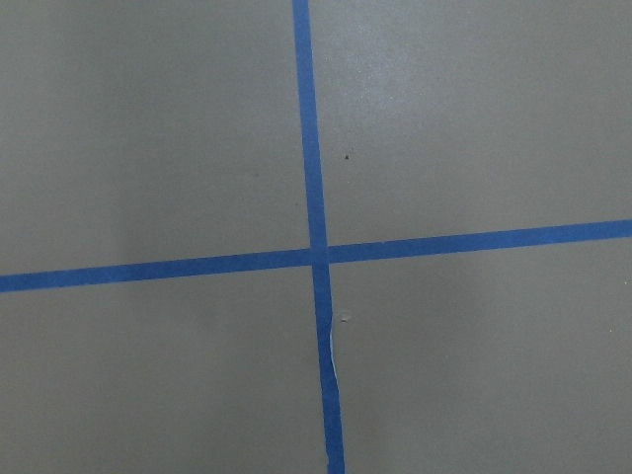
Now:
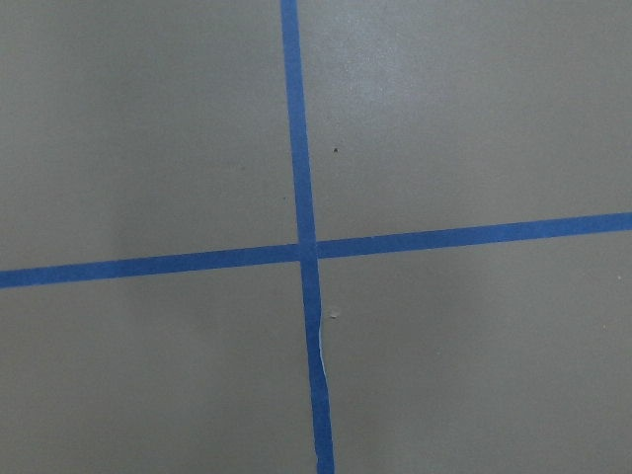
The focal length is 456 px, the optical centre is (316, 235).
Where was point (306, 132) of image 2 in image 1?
[318, 140]
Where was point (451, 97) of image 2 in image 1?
[460, 106]
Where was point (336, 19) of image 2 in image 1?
[347, 29]
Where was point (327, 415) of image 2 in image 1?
[338, 416]
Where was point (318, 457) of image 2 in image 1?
[329, 458]
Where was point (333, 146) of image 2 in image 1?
[344, 153]
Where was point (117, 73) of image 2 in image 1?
[133, 81]
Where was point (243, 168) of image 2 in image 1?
[256, 174]
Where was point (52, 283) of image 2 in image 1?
[70, 286]
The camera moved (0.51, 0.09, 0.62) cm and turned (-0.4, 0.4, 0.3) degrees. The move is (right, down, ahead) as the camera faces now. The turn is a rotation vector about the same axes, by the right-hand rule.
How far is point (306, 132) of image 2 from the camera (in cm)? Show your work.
In image 1: (318, 140)
Lens distortion: small
With the camera's turn undone = (318, 140) rotated by (0.4, -0.4, -0.3) degrees = (314, 137)
Parallax in x = 314 − 306 = 8 px, too small to triangulate
Depth ≈ 26.9 cm
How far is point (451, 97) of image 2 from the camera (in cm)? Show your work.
In image 1: (460, 106)
Lens distortion: small
With the camera's turn undone = (460, 106) rotated by (0.4, -0.4, -0.3) degrees = (456, 102)
Parallax in x = 456 − 451 = 5 px, too small to triangulate
Depth ≈ 26.9 cm
